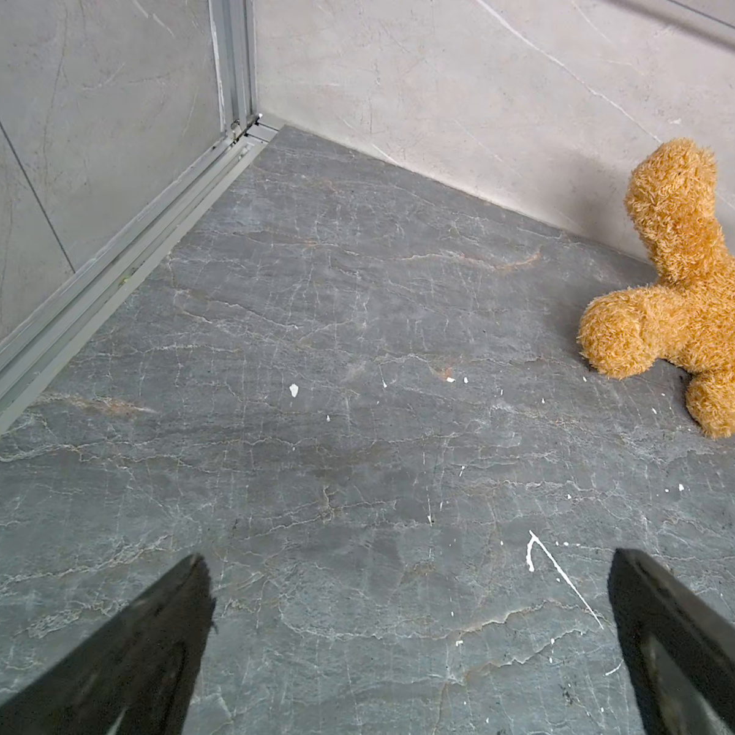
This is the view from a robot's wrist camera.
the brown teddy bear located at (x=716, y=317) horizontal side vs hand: right
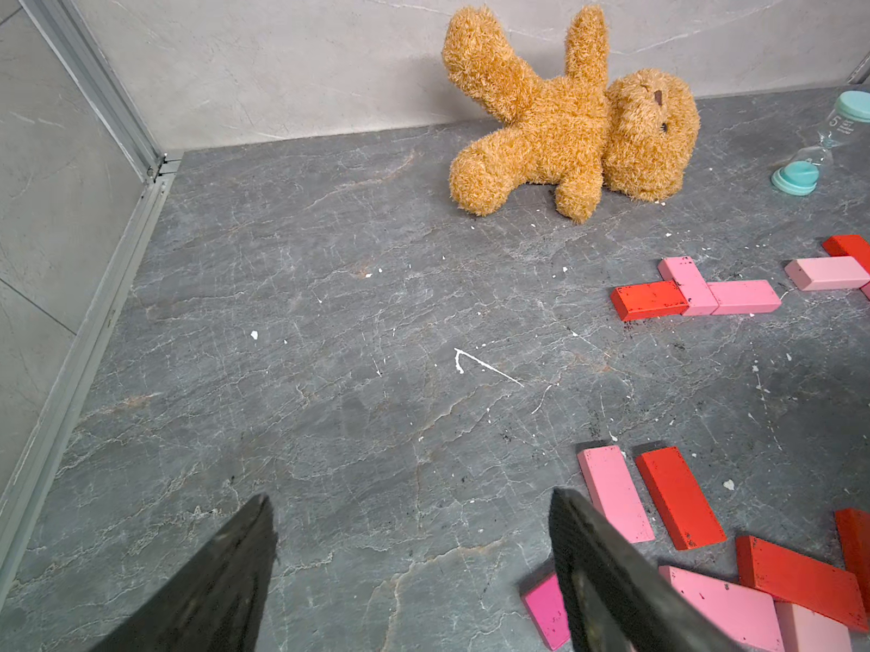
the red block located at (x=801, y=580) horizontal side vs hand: right
